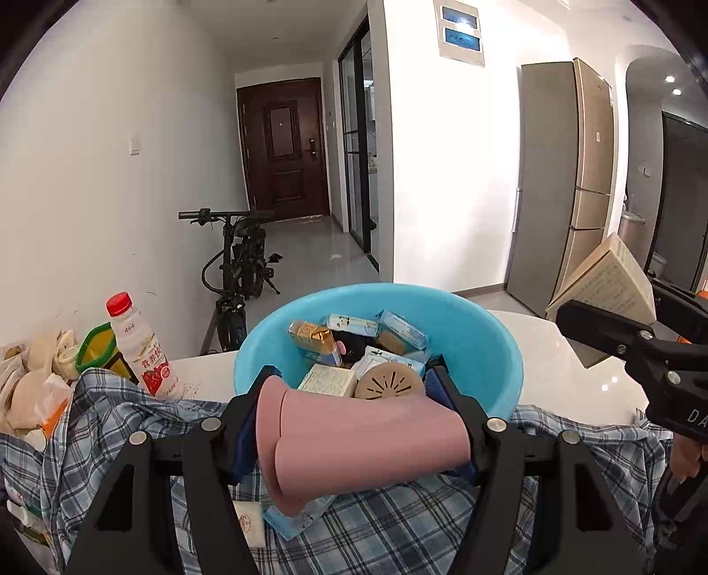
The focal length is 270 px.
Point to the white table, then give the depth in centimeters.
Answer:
(576, 375), 32.2 centimeters

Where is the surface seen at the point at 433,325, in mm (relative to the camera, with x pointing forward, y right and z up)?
(355, 109, -34)

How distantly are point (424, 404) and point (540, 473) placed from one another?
53 millimetres

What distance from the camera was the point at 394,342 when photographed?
1.141 feet

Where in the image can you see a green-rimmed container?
(99, 346)

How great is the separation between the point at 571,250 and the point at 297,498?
177.7cm

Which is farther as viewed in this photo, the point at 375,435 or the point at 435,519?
the point at 435,519

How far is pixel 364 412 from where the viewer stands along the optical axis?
9.4 cm

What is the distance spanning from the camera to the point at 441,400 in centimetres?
9.8

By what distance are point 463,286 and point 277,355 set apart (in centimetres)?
179.2

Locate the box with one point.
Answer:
[606,278]

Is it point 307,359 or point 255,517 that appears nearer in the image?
point 255,517

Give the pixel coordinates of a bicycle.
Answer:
(238, 270)

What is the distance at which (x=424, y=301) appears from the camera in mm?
362

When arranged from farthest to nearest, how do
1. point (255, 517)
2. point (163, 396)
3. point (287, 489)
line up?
point (163, 396) → point (255, 517) → point (287, 489)

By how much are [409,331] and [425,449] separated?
0.28m

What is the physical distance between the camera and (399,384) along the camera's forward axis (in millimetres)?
296

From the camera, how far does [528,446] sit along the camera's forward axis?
0.215 feet

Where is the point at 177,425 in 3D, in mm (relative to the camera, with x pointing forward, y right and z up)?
(268, -224, -161)

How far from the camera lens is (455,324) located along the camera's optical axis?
33.8cm

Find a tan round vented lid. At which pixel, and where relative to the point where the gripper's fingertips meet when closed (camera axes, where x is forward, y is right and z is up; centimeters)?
(389,384), offset (16.7, 4.2, -6.1)

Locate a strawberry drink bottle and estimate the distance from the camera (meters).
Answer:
(142,350), 0.279 meters

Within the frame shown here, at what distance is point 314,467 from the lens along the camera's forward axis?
2.80 inches
